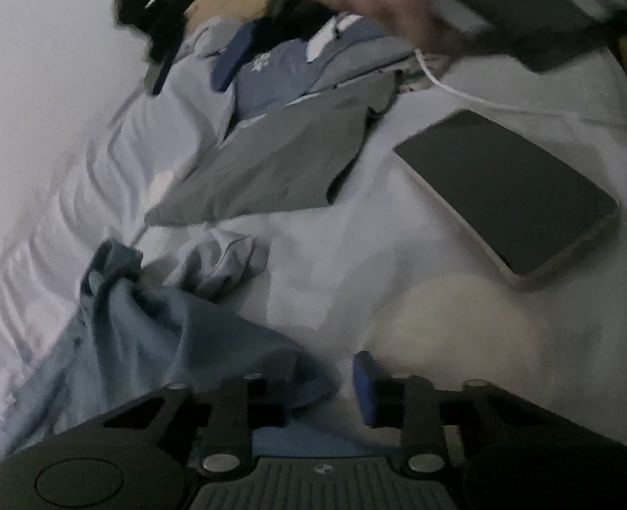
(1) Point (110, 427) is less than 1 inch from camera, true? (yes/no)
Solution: no
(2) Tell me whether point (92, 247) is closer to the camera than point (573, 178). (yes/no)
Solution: no
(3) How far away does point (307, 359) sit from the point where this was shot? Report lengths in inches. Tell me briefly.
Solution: Point (307, 359) appears at a camera distance of 6.6 inches.
